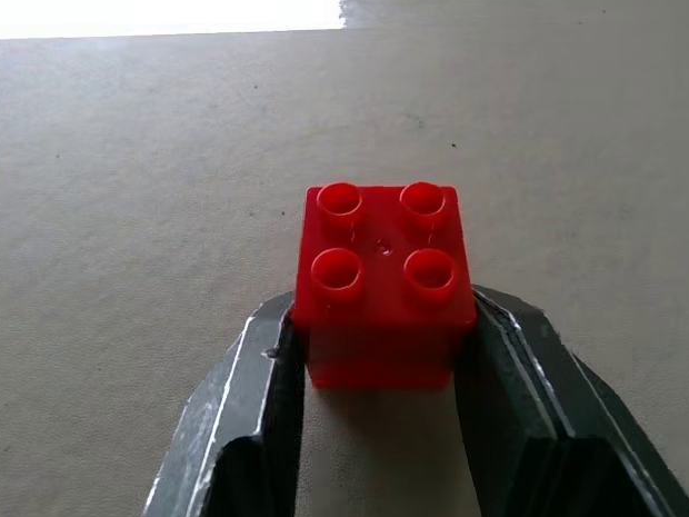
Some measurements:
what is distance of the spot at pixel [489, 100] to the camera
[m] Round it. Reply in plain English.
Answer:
The spot at pixel [489, 100] has a depth from the camera of 0.16 m.
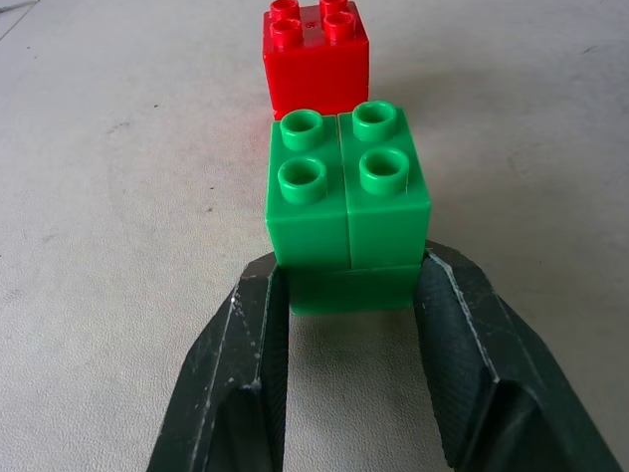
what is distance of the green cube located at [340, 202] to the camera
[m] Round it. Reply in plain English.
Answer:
The green cube located at [340, 202] has a depth from the camera of 0.08 m.
